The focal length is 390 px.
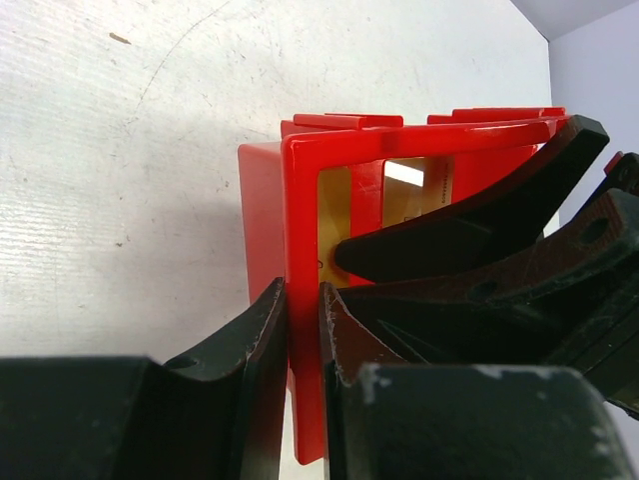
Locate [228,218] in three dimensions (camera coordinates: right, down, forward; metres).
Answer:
(-0.065, -0.019, 0.284)

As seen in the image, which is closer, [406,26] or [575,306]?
[575,306]

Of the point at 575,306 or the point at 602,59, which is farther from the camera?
the point at 602,59

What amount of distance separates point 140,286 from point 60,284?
1.66 inches

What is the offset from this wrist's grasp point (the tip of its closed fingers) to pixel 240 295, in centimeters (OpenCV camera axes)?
(-5.1, 2.0, 13.4)

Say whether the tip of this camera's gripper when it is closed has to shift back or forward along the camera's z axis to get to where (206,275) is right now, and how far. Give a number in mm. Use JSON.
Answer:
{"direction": "forward", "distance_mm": 120}

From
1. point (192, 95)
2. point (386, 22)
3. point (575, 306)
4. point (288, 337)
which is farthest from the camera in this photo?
point (386, 22)

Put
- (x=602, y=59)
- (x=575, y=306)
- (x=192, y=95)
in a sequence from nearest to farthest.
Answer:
(x=575, y=306)
(x=192, y=95)
(x=602, y=59)

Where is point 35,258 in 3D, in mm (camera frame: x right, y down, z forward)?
(-152, 8, 209)

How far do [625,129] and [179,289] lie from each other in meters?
0.769

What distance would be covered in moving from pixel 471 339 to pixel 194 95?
9.59 inches

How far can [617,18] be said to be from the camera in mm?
693

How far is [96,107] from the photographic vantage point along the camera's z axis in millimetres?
236

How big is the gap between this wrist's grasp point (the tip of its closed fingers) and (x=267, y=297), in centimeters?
3.0

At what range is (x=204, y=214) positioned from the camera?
0.273 metres

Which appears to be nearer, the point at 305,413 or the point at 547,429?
the point at 547,429

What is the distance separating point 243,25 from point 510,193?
10.10 inches

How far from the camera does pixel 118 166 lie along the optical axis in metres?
0.241

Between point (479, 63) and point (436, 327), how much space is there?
54.5 centimetres

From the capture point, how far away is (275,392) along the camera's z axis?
104 millimetres

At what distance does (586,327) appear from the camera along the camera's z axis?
101 millimetres

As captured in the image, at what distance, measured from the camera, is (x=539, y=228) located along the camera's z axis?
0.518 ft

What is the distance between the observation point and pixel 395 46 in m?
0.432

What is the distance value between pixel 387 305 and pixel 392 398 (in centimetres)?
11.2

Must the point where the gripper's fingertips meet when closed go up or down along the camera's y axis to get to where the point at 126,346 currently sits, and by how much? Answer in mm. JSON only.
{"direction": "down", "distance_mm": 44}

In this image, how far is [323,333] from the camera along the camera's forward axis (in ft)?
0.308

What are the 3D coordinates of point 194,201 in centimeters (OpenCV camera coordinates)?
(-8.5, -2.9, 26.9)
